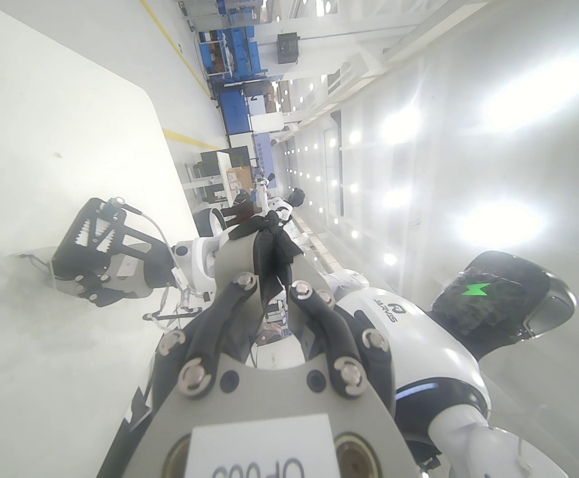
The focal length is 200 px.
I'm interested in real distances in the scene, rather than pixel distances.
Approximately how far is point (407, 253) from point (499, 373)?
2430 millimetres

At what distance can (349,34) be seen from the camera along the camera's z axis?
4.350 meters

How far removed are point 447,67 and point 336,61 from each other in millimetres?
2408

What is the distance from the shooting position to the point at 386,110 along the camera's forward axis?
15.331 ft

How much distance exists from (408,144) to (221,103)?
15.715 ft

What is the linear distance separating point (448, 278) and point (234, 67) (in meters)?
6.697

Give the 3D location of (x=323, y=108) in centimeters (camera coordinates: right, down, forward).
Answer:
(137.7, -393.0, 614.9)

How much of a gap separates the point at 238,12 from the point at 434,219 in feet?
18.844

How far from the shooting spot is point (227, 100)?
5499 mm

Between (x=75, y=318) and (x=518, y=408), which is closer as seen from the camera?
(x=75, y=318)

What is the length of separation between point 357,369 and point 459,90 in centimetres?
514.7

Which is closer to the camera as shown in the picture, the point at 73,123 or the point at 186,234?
the point at 73,123

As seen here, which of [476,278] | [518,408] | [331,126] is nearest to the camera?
[476,278]

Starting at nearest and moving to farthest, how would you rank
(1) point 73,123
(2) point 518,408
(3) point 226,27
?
1. (1) point 73,123
2. (2) point 518,408
3. (3) point 226,27

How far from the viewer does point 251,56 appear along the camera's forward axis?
4721 millimetres

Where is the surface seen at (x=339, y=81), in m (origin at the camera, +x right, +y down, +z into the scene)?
(1.633, -4.179, 5.403)

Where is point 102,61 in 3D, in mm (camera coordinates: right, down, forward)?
(-1285, -1281, 1468)

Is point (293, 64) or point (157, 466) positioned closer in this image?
point (157, 466)

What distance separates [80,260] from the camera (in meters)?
0.184

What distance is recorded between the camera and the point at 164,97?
2.434 metres

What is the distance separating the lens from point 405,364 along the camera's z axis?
371 millimetres

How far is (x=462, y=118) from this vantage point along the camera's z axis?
11.188 ft

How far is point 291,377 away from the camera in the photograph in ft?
0.205
